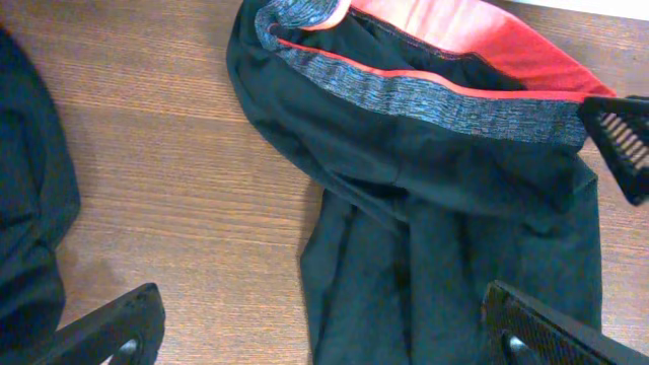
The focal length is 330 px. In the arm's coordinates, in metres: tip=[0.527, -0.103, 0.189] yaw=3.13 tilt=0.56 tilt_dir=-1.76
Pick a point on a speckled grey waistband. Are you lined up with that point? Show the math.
Speckled grey waistband: at (519, 120)
Spot straight below the gripper: (299, 242)
Gap right in the picture ~ 0.192 m
Gap up in the picture ~ 0.108 m
Picture right, in the arm's axes = (cos(yaw), sin(yaw)) = (cos(3.13), sin(3.13)) = (-1.000, 0.012)
Picture up, in the arm's axes = (-sin(yaw), cos(yaw)) = (-0.012, -1.000)
Move = gap right * picture right + gap up * picture up = 0.192 * (-1.000, 0.012) + 0.108 * (-0.012, -1.000) = (-0.193, -0.106) m
Goal = tip + move = (0.527, -0.103) + (-0.193, -0.106) = (0.334, -0.209) m
Distance to move = sqrt((-0.193)**2 + (-0.106)**2) = 0.220 m
Lined up (within 0.02 m)? 0.220 >= 0.02, so no
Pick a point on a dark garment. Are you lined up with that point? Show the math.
Dark garment: at (458, 181)
Spot straight below the gripper: (299, 242)
Gap right in the picture ~ 0.132 m
Gap up in the picture ~ 0.053 m
Picture right, in the arm's axes = (cos(yaw), sin(yaw)) = (cos(3.13), sin(3.13)) = (-1.000, 0.012)
Picture up, in the arm's axes = (-sin(yaw), cos(yaw)) = (-0.012, -1.000)
Move = gap right * picture right + gap up * picture up = 0.132 * (-1.000, 0.012) + 0.053 * (-0.012, -1.000) = (-0.133, -0.051) m
Goal = tip + move = (0.527, -0.103) + (-0.133, -0.051) = (0.394, -0.154) m
Distance to move = sqrt((-0.133)**2 + (-0.051)**2) = 0.142 m
Lined up (within 0.02 m)? 0.142 >= 0.02, so no
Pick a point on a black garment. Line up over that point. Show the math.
Black garment: at (39, 194)
Spot straight below the gripper: (299, 242)
Gap right in the picture ~ -0.197 m
Gap up in the picture ~ 0.038 m
Picture right, in the arm's axes = (cos(yaw), sin(yaw)) = (cos(3.13), sin(3.13)) = (-1.000, 0.012)
Picture up, in the arm's axes = (-sin(yaw), cos(yaw)) = (-0.012, -1.000)
Move = gap right * picture right + gap up * picture up = -0.197 * (-1.000, 0.012) + 0.038 * (-0.012, -1.000) = (0.197, -0.040) m
Goal = tip + move = (0.527, -0.103) + (0.197, -0.040) = (0.724, -0.143) m
Distance to move = sqrt(0.197**2 + (-0.040)**2) = 0.201 m
Already lined up (within 0.02 m)? 0.201 >= 0.02, so no
